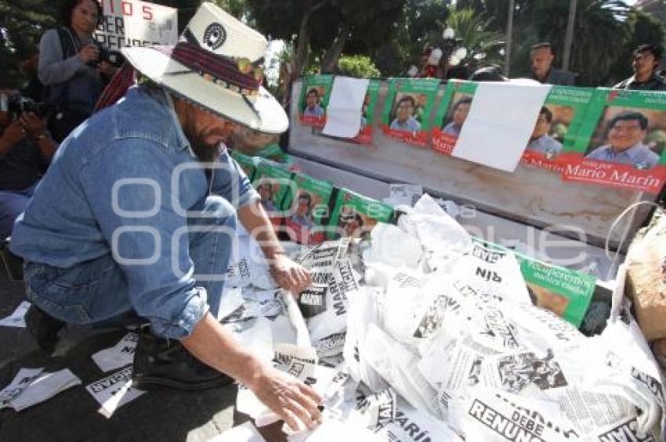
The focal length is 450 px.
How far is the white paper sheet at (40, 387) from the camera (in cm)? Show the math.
Endpoints: (7, 405), (74, 373)
True size ≈ 24.4 cm
Size in the image = √((74 - 7)² + (405 - 373)²) = 74 px
Distance from the camera = focal length × true size / size in the image = 450 × 24.4 / 74 = 148.4 cm
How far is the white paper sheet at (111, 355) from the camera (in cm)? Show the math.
Endpoints: (94, 362), (137, 336)
True size ≈ 18.7 cm
Size in the image = √((137 - 94)² + (362 - 336)²) = 50 px
Distance from the camera = focal length × true size / size in the image = 450 × 18.7 / 50 = 168.3 cm
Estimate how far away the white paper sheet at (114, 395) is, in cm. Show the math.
Endpoints: (98, 413), (143, 390)
True size ≈ 16.6 cm
Size in the image = √((143 - 98)² + (413 - 390)²) = 51 px
Distance from the camera = focal length × true size / size in the image = 450 × 16.6 / 51 = 146.5 cm
